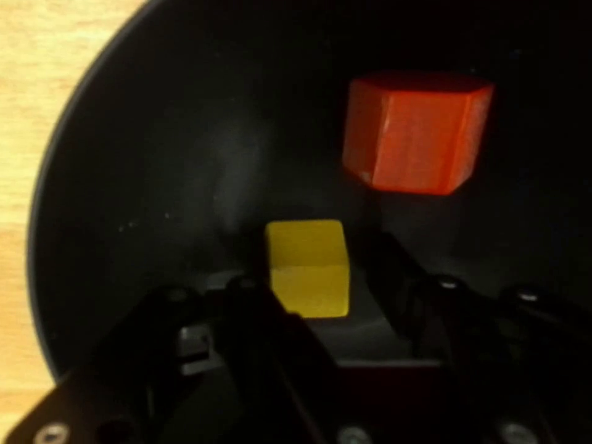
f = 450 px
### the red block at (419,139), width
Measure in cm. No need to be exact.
4

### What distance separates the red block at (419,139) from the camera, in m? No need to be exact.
0.12

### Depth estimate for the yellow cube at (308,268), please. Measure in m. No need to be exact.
0.14

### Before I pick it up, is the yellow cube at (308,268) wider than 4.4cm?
No

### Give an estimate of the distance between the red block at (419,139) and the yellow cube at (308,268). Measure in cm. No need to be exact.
5

